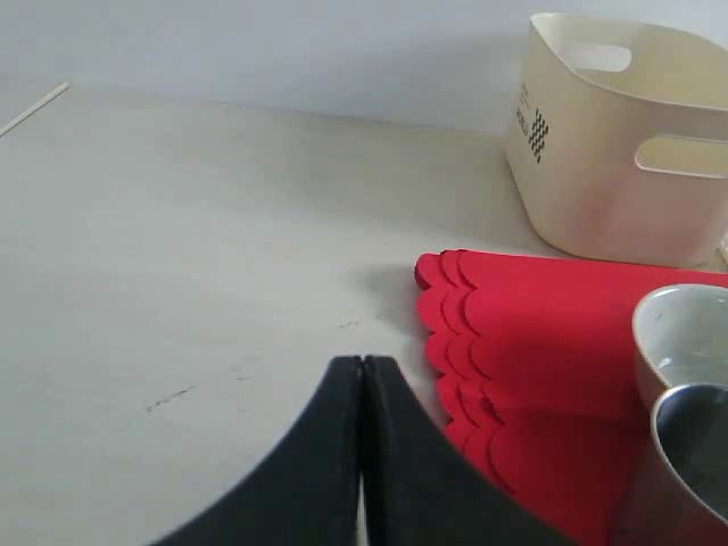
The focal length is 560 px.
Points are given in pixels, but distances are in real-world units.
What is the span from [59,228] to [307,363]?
0.783 ft

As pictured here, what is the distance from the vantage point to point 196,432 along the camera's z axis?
0.993 ft

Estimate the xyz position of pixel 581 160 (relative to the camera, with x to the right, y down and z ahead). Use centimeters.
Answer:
(16.6, -6.6, 42.5)

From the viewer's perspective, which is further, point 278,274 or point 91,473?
point 278,274

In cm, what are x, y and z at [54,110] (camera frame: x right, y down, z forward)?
(-33.0, -14.7, 60.7)

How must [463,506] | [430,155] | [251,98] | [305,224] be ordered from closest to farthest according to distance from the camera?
1. [463,506]
2. [305,224]
3. [430,155]
4. [251,98]

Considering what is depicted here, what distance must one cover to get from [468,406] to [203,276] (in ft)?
0.685

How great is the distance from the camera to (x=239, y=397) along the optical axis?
0.324 m

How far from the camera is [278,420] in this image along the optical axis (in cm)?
31.3

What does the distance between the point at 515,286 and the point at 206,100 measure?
1.472 feet

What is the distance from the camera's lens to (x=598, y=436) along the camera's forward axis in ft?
1.018

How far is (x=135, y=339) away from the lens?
35.3cm

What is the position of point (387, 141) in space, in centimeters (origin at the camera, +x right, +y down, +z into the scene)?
(2.8, -11.9, 62.4)

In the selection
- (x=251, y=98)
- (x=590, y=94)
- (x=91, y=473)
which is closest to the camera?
(x=91, y=473)

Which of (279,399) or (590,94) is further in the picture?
(590,94)

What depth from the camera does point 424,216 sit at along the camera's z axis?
1.652 feet

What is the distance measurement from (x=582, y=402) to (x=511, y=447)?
0.197ft

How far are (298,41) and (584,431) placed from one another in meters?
0.493

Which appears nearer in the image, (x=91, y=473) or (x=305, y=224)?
(x=91, y=473)

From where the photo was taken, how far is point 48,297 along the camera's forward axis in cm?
37.7

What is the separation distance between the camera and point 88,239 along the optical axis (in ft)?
1.417

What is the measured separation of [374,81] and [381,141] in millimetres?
75

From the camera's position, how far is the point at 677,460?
26.4cm
